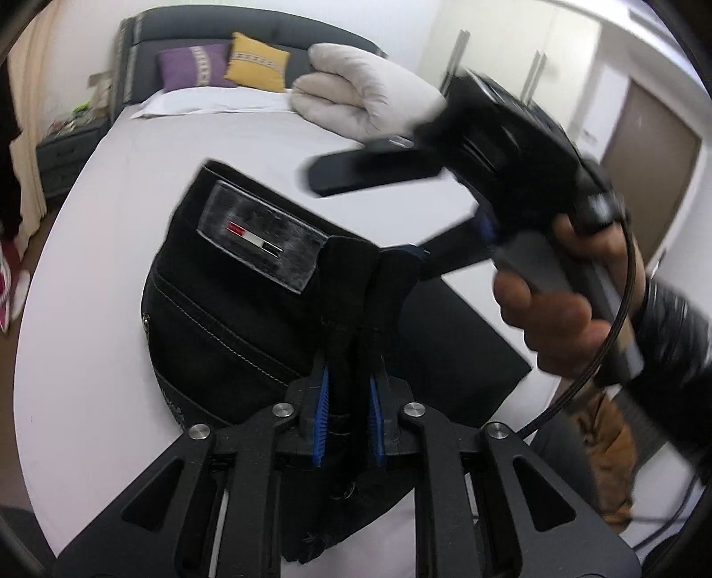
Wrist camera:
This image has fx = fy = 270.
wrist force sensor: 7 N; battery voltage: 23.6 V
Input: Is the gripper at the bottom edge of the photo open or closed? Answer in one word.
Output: Closed
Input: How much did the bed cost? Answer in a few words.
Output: Can't tell from the photo.
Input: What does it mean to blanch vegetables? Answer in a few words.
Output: Boil briefly, then cool in ice water.
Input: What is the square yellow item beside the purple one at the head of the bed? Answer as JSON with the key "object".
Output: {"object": "pillow"}
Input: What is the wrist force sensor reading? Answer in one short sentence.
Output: The wrist force sensor reads 7 N.
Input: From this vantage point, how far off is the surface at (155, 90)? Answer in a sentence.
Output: I'd say 102.9 cm.
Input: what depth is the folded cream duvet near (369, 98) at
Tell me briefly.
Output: Maybe 96.3 cm.
